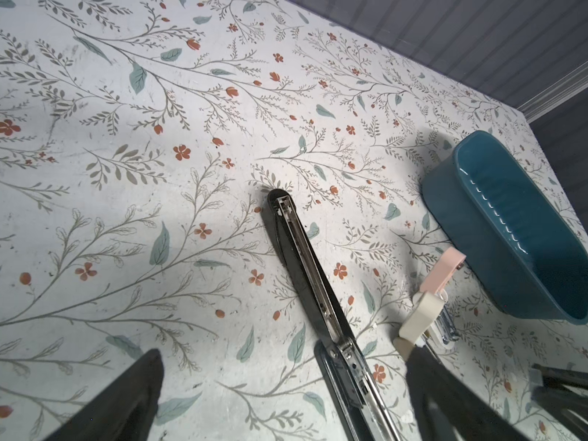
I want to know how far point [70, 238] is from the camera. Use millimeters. approximately 178 mm
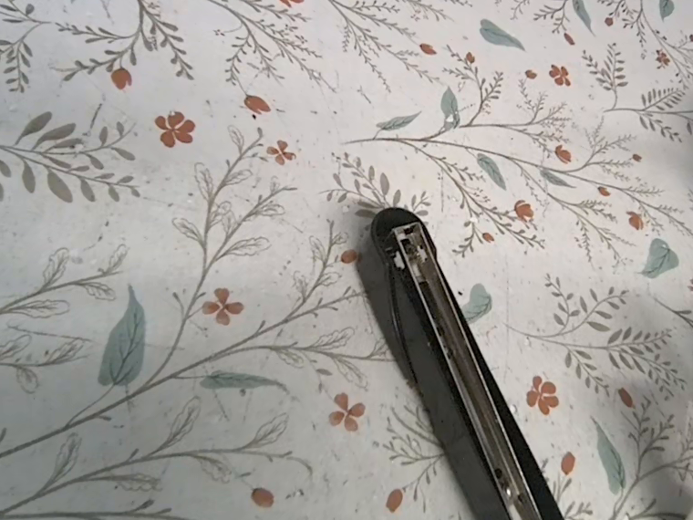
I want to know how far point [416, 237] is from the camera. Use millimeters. approximately 257 mm
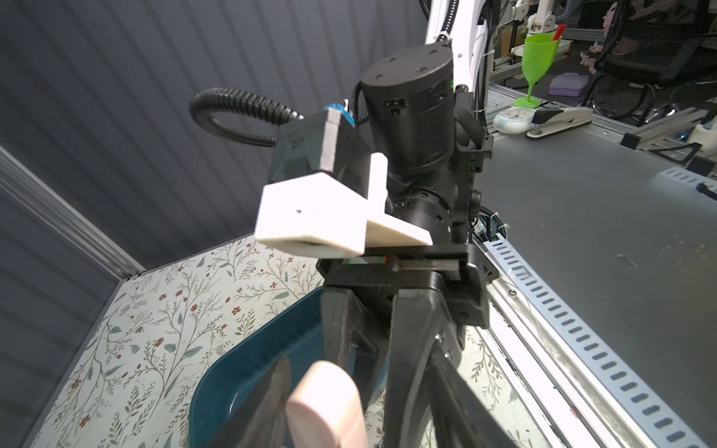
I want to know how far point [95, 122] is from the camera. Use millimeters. approximately 494 mm
